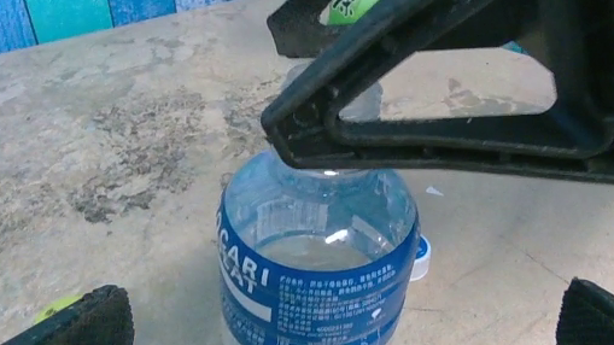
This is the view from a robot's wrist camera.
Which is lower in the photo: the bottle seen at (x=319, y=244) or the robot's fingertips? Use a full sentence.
In the photo, the robot's fingertips appear lower than the bottle seen at (x=319, y=244).
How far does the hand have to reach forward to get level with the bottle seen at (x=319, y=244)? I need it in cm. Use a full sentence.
The along-axis distance from the fingertips to the bottle seen at (x=319, y=244) works out to 3.2 centimeters.
